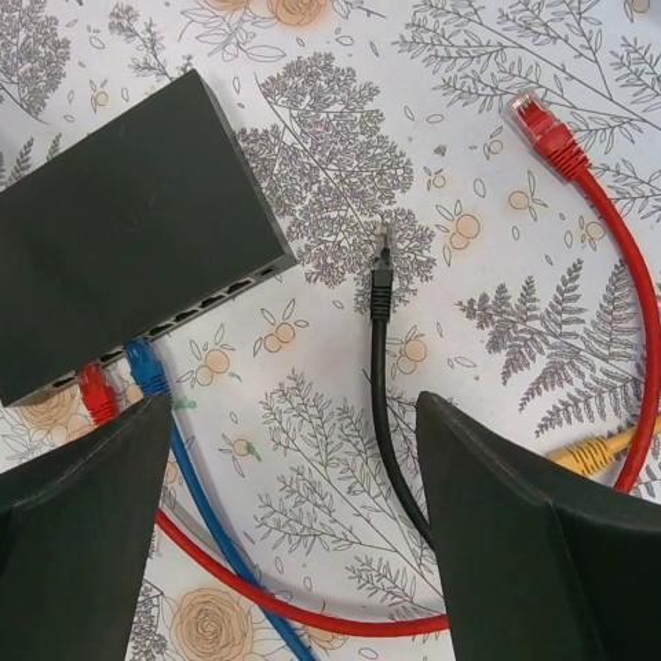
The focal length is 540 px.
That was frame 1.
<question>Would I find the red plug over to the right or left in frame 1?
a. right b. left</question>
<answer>a.</answer>
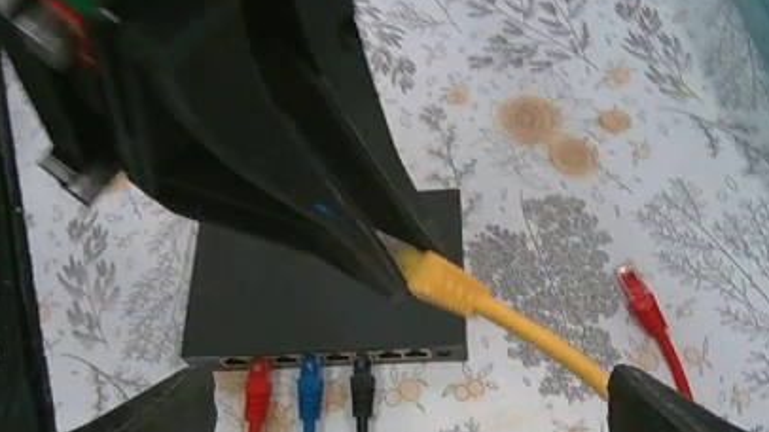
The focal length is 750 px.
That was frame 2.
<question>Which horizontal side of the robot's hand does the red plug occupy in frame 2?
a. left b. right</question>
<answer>a.</answer>
